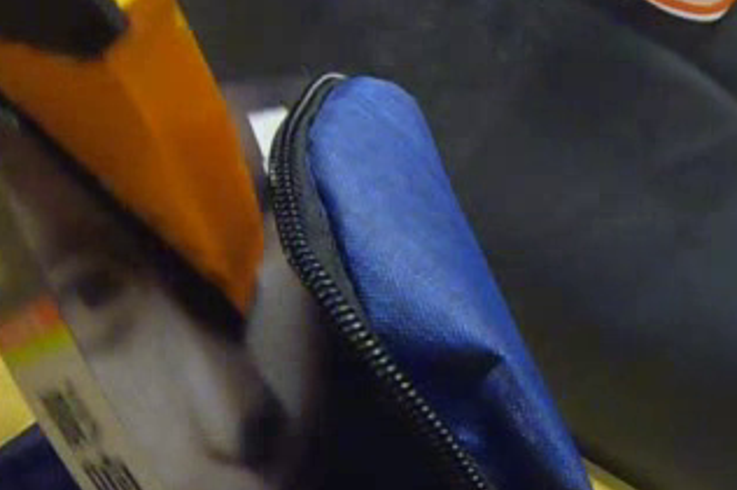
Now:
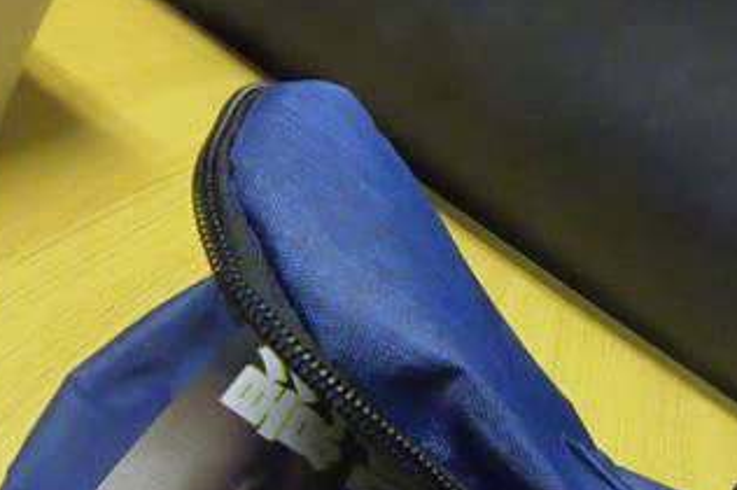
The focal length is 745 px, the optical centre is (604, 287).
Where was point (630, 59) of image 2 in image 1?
[534, 184]
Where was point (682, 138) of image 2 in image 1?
[588, 258]
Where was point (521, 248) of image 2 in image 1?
hidden
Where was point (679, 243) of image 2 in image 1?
[594, 359]
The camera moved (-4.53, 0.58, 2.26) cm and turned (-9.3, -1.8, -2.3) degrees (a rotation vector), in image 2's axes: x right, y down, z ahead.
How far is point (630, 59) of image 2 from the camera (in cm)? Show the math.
In image 1: (534, 184)
Lens distortion: too large to triangulate
Depth ≈ 47.0 cm
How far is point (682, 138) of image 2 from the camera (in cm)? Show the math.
In image 1: (588, 258)
Lens distortion: too large to triangulate
Depth ≈ 49.5 cm
